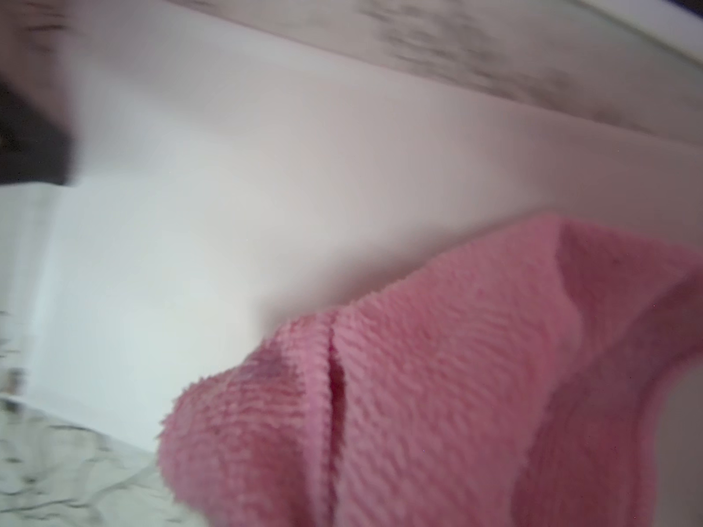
Q: Compute the depth of the point at (667, 45) in camera coordinates.
(A) 46.7 cm
(B) 21.8 cm
(C) 10.2 cm
A: (C) 10.2 cm
Q: Give me the depth of the point at (126, 452).
(A) 19.8 cm
(B) 11.4 cm
A: (B) 11.4 cm
Q: What distance is there between the point at (79, 262) and the point at (77, 86)?
(A) 6.4 cm
(B) 12.0 cm
(C) 3.4 cm
(D) 22.5 cm
A: (A) 6.4 cm
Q: Depth reading at the point at (77, 86)?
(A) 6.9 cm
(B) 10.4 cm
A: (B) 10.4 cm
Q: what depth is the point at (79, 262) at
(A) 23.2 cm
(B) 10.8 cm
A: (B) 10.8 cm
Q: Estimate depth: the point at (157, 23).
(A) 10.2 cm
(B) 21.9 cm
(C) 4.8 cm
(D) 2.2 cm
A: (A) 10.2 cm
Q: Distance, the point at (667, 45) to the point at (157, 23)?
(A) 79.3 cm
(B) 8.0 cm
(C) 17.1 cm
(D) 36.9 cm
A: (C) 17.1 cm
